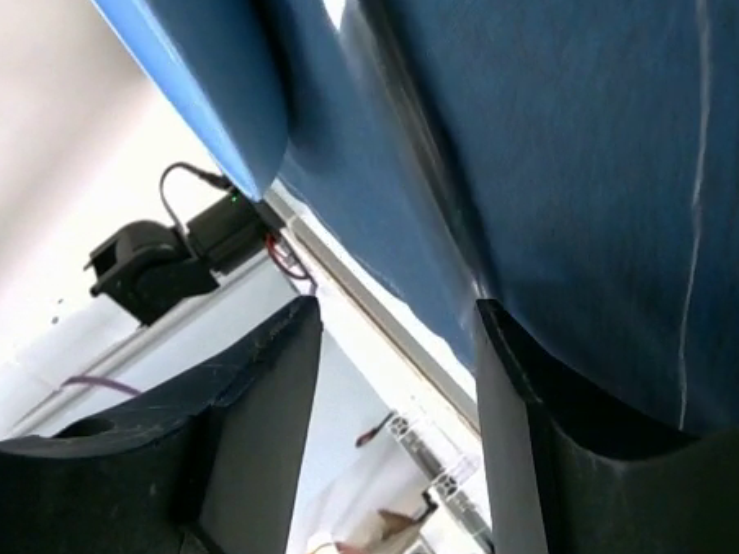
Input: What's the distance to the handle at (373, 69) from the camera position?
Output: 4 inches.
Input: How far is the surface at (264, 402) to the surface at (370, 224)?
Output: 5 inches.
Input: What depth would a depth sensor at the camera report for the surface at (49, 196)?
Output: 32 inches.
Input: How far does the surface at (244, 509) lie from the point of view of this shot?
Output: 4 inches.
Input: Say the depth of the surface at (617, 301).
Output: 4 inches.
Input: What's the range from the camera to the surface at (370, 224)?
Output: 8 inches.
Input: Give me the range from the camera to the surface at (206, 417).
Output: 3 inches.
